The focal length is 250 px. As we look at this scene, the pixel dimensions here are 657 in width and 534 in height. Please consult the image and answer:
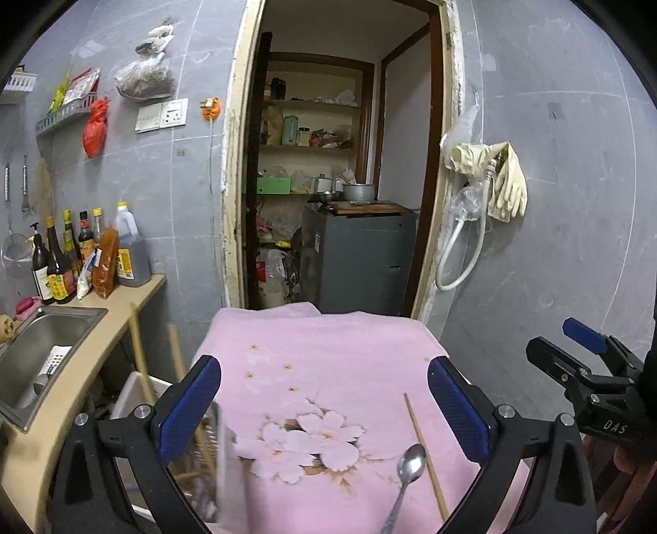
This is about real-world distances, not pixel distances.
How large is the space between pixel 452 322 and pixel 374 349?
0.634 metres

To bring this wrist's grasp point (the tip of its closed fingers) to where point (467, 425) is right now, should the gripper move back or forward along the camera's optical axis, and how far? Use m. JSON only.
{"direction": "back", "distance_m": 0.064}

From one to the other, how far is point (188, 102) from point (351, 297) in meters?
1.112

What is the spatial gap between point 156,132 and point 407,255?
123.8 cm

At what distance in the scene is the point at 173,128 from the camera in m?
0.524

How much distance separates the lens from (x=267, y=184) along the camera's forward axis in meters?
1.711

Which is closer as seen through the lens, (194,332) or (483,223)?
(483,223)

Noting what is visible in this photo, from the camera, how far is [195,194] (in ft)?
2.068

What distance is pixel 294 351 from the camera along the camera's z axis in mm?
446

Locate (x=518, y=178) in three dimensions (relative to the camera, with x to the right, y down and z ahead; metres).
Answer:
(0.548, -0.307, 0.512)

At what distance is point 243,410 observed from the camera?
323 millimetres

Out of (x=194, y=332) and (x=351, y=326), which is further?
(x=194, y=332)

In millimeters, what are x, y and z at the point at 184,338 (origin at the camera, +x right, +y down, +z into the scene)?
(-511, 188, 808)

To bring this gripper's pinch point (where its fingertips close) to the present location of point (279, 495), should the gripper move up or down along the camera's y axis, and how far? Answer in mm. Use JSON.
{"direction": "down", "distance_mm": 207}

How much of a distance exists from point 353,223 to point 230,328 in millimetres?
826

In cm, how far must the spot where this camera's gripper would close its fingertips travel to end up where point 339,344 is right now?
35.7

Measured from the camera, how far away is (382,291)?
1320 millimetres

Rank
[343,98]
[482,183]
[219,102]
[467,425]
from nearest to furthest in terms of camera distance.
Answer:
[467,425], [219,102], [482,183], [343,98]

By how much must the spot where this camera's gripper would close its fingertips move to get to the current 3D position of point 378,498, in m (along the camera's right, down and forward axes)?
(0.064, 0.216, 0.086)

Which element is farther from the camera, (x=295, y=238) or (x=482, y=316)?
(x=295, y=238)

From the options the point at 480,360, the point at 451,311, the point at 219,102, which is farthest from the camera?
the point at 451,311

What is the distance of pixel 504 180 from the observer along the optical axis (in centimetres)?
54.7

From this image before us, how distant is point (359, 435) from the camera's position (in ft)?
1.003

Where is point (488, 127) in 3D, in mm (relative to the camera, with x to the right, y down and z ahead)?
(583, -566, 627)

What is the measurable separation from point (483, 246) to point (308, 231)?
0.947 meters

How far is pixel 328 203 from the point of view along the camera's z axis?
51.77 inches

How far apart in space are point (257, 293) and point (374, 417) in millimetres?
1461
